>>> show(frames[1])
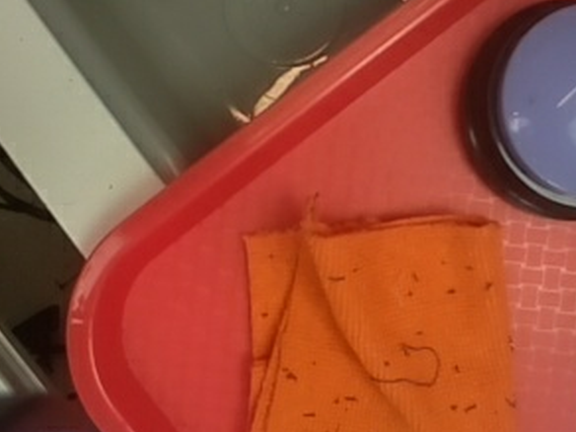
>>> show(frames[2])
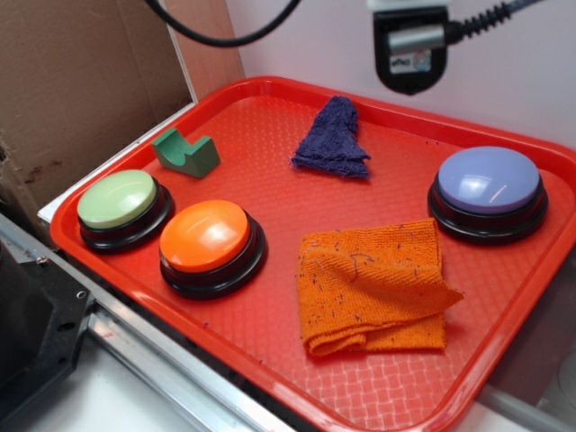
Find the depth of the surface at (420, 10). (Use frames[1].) 23.9 cm
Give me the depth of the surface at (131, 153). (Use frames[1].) 26.8 cm
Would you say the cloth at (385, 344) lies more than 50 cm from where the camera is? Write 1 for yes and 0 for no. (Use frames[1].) 0
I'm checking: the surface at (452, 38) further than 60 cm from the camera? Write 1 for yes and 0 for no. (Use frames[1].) 0
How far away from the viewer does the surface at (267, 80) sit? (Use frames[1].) 27.1 cm
